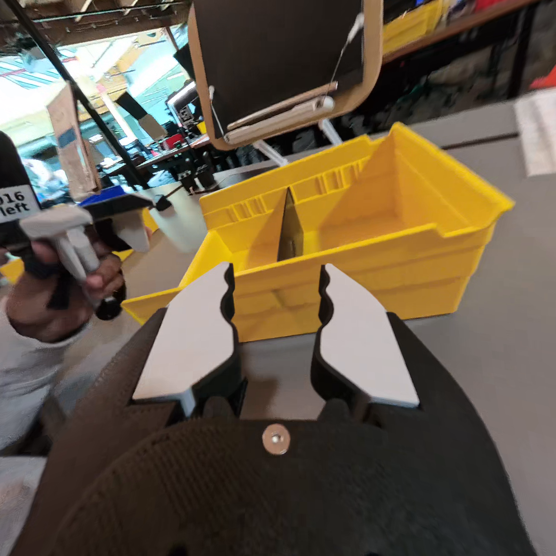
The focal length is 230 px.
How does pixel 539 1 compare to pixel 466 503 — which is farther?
pixel 539 1

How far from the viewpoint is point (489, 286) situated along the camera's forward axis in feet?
0.659

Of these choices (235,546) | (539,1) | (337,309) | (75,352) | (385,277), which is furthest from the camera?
(539,1)

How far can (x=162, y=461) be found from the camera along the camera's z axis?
47 millimetres

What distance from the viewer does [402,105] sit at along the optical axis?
2.987 m

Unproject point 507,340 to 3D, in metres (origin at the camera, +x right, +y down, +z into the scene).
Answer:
(0.165, 0.045, 0.168)

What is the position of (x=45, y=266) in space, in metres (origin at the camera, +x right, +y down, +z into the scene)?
(-0.209, -0.011, 0.209)

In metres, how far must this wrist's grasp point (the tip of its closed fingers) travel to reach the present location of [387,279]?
0.081

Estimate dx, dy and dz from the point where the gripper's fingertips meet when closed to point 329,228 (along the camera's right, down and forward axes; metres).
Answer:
(0.079, -0.069, 0.210)

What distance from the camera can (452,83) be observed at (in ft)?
8.797

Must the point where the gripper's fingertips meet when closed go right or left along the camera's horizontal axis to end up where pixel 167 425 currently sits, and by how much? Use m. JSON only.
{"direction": "left", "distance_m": 0.026}

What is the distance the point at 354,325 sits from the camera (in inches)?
3.40

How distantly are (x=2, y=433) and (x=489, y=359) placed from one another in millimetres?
496

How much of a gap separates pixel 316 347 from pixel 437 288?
13.8 cm

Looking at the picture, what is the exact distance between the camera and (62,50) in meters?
4.615

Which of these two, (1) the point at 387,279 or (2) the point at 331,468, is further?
(1) the point at 387,279

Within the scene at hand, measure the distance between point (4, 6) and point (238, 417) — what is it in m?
7.238

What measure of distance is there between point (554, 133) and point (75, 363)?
2.458 feet

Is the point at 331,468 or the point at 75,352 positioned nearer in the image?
the point at 331,468

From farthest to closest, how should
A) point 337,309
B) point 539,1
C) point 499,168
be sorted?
point 539,1 → point 499,168 → point 337,309

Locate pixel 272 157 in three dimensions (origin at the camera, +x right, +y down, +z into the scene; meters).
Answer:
(-0.013, -0.268, 0.518)

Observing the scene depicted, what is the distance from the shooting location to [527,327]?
0.555 feet

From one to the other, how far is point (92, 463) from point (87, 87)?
741.7cm

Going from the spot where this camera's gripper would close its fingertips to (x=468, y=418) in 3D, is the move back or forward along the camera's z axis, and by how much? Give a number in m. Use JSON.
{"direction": "back", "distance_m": 0.087}

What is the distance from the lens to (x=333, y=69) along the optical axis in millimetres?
319

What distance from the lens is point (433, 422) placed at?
2.28 inches

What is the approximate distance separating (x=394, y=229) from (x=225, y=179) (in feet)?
2.191
